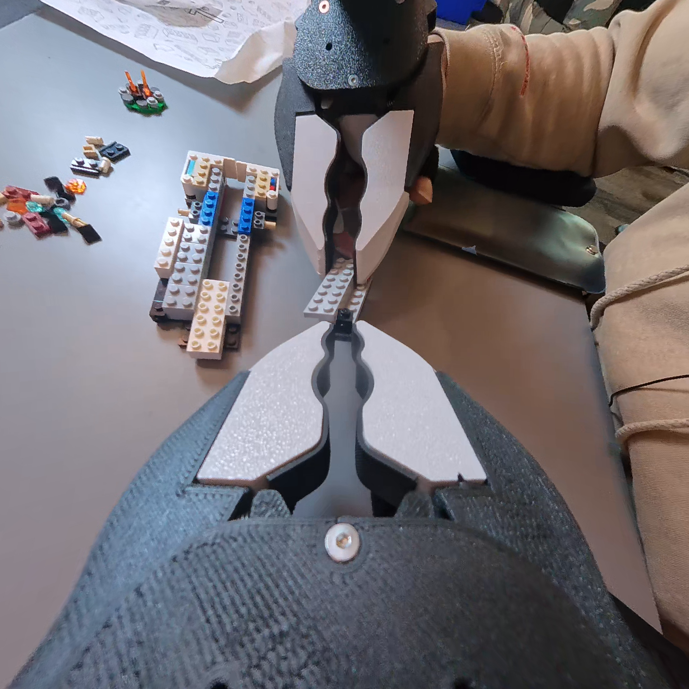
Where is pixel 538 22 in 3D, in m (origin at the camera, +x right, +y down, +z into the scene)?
(0.456, -0.758, 0.680)

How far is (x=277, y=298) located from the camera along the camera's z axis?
196mm

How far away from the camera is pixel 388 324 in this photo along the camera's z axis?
0.685 ft

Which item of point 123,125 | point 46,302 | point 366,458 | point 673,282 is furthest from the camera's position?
point 123,125

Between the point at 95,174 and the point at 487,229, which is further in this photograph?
the point at 487,229

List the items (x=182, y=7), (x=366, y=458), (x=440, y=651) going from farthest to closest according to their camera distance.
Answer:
(x=182, y=7)
(x=366, y=458)
(x=440, y=651)

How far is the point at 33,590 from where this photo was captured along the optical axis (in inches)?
4.44

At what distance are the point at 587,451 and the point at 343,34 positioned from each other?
0.30 m

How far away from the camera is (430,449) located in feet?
0.23

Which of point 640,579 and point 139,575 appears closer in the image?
point 139,575

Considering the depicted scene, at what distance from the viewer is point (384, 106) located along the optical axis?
0.517 feet

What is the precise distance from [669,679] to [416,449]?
196 mm

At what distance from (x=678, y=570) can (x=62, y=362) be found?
0.35 metres

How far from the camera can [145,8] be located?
30.0 centimetres

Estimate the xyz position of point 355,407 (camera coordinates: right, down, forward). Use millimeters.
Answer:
(7, 38, 176)

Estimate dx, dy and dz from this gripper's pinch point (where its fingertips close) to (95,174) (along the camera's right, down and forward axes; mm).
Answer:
(-175, -111, 60)

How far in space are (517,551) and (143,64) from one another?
16.99 inches

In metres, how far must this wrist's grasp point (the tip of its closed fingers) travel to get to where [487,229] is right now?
0.20

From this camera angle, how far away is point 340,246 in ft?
0.69

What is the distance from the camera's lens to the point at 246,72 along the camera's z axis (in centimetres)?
28.4

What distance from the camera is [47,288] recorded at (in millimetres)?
163

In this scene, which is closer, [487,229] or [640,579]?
[640,579]

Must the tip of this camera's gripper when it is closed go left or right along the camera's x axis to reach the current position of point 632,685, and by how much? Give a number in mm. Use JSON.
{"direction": "right", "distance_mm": 39}

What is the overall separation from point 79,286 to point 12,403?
6.9 centimetres

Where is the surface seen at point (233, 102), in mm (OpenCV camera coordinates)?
(-107, -233, 278)

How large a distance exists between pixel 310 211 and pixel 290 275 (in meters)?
0.05

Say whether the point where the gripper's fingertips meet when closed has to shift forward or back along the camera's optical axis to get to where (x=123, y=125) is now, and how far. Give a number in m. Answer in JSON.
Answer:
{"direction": "forward", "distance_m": 0.088}
